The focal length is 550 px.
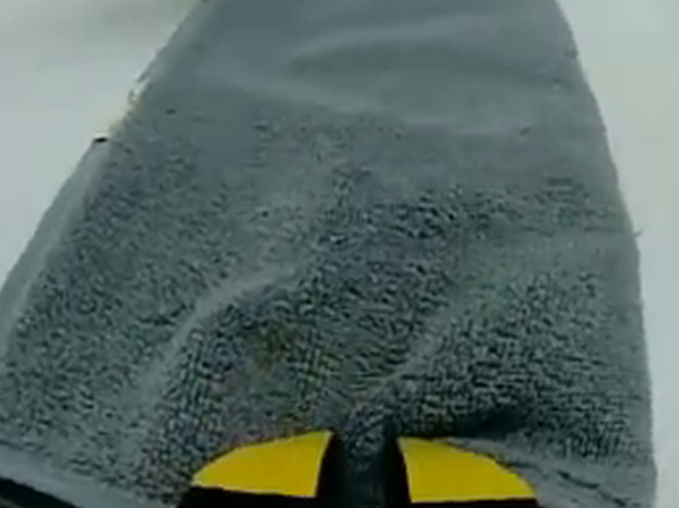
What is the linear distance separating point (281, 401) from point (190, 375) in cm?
2.0

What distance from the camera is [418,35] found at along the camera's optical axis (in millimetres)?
202

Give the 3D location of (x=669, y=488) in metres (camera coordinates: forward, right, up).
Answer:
(0.114, 0.082, -0.063)

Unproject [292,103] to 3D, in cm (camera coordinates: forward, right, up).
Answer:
(18.2, -1.6, 5.1)

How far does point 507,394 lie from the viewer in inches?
4.02

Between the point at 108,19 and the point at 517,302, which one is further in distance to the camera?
the point at 108,19

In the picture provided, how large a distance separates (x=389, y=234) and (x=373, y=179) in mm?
22

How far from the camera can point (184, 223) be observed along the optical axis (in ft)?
0.494

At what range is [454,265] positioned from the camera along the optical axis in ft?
0.406

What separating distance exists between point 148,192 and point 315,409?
0.290ft

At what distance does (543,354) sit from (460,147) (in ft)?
0.233

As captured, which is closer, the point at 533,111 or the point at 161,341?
the point at 161,341

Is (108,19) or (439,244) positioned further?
(108,19)

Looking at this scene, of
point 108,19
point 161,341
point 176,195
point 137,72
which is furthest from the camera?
point 108,19

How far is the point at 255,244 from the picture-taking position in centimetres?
13.9

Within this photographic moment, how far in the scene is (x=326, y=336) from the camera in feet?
0.382

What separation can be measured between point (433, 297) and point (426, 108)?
76 mm

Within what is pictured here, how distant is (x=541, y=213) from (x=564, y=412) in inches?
2.15

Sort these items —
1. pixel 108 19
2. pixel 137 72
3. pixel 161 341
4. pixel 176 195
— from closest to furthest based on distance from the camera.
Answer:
pixel 161 341 < pixel 176 195 < pixel 137 72 < pixel 108 19

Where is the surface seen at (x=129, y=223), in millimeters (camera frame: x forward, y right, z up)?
(152, -61, 8)

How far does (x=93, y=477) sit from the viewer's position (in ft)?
0.344

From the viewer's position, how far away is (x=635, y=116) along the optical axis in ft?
0.648

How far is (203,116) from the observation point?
0.181 m
